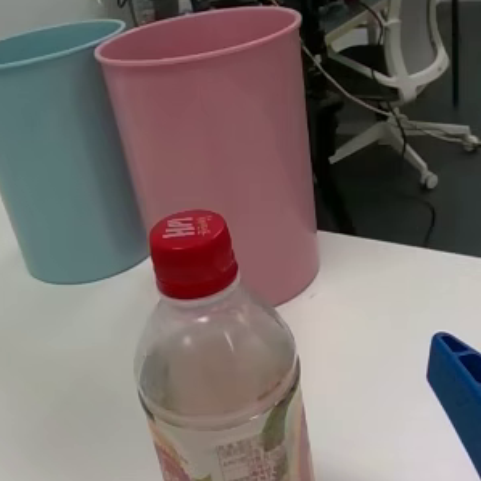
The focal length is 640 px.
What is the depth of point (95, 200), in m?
0.580
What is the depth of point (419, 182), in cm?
238.6
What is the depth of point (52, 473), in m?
0.406
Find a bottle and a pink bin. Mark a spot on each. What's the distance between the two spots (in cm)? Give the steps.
Bottle: pixel (230, 443), depth ≈ 23.9 cm
Pink bin: pixel (213, 143), depth ≈ 45.4 cm
Difference in the image plane ≈ 12.6 cm
Depth difference = 45.4 - 23.9 = 21.5 cm
Straight-line distance = √(difference in the image plane² + depth difference²) = √(12.6² + 21.5²) = 24.9 cm
